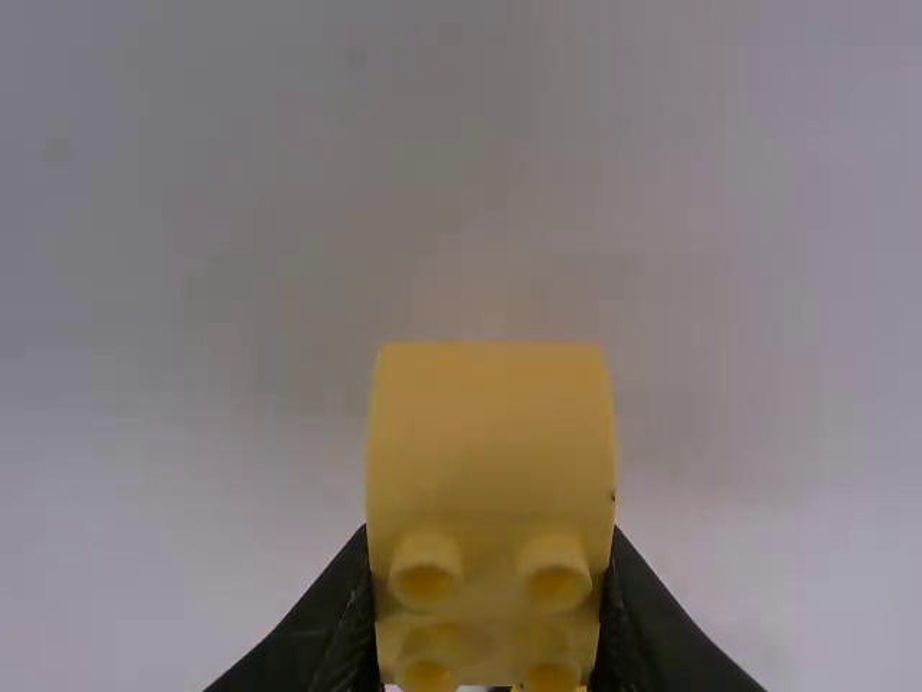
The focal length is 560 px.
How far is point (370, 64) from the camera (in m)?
0.089
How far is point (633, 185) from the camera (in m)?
0.101
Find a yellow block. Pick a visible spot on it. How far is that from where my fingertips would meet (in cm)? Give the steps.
Where the fingertips would meet: at (476, 555), depth ≈ 9.5 cm
Yellow block: at (491, 464), depth ≈ 7.6 cm
Forward = object depth - fingertip depth = 7.6 - 9.5 = -1.9 cm
Right of the fingertips ≈ 0.2 cm
Down from the fingertips ≈ -1.9 cm
Distance = sqrt(forward^2 + right^2 + down^2) = sqrt((-1.9)^2 + 0.2^2 + (-1.9)^2) = 2.7 cm
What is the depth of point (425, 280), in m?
0.105
